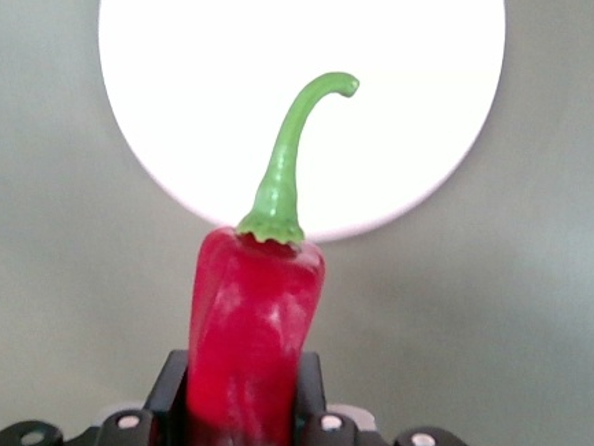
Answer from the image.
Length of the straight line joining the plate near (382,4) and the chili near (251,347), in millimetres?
roughly 212 millimetres
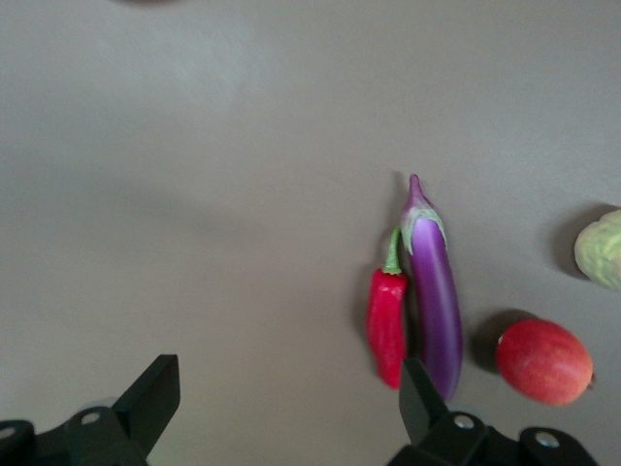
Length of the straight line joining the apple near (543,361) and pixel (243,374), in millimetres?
roughly 306 millimetres
